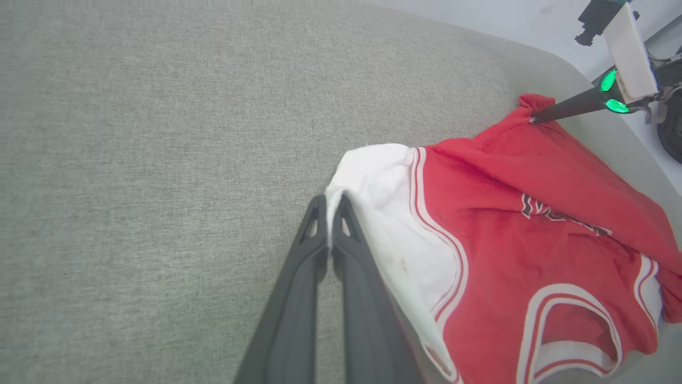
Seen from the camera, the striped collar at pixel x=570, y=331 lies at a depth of 19.3cm.
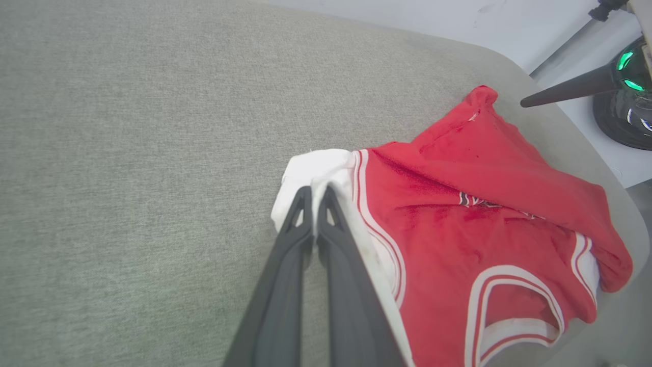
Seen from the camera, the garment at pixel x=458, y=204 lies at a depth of 22.6cm.
